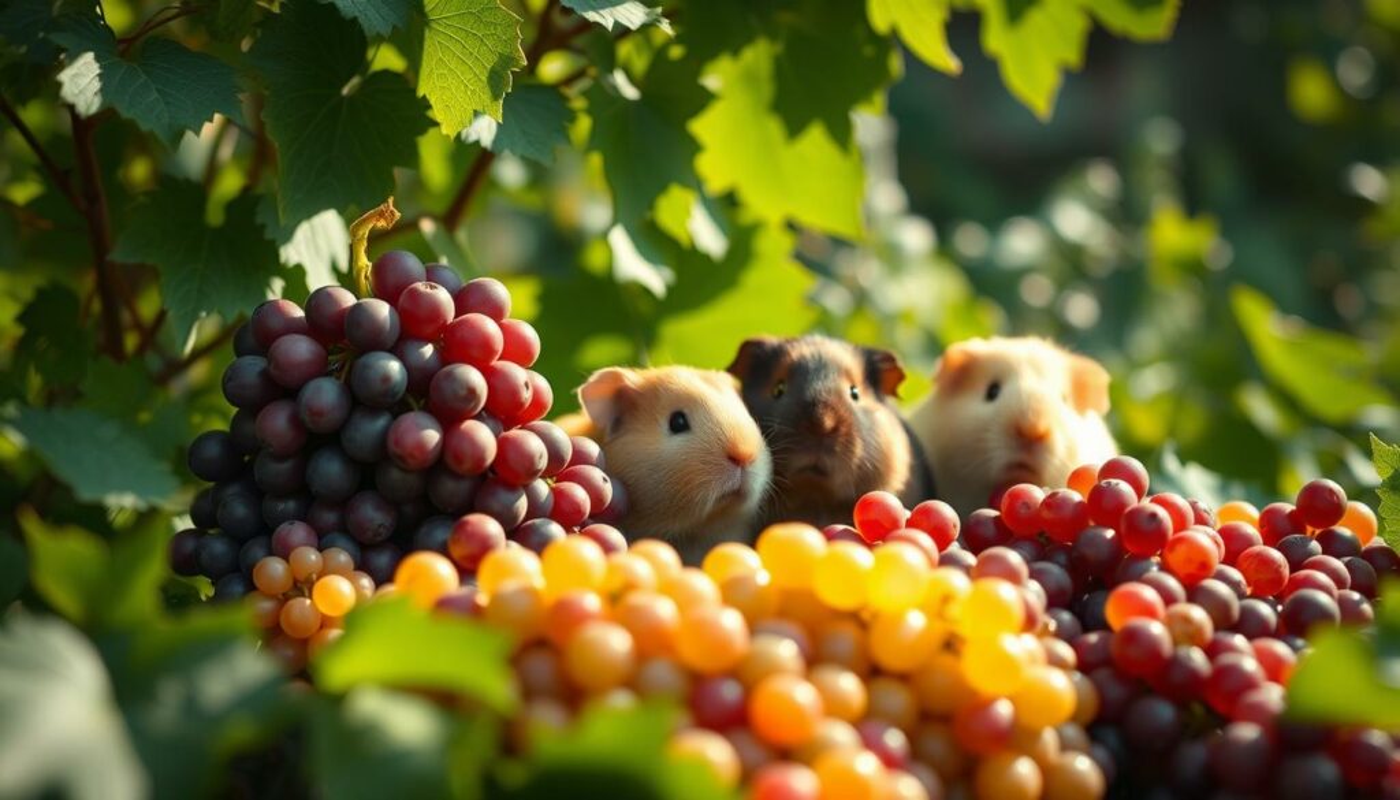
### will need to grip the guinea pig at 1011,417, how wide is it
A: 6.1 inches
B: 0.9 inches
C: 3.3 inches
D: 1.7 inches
C: 3.3 inches

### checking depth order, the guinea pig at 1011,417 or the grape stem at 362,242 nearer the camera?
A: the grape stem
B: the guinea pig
A: the grape stem

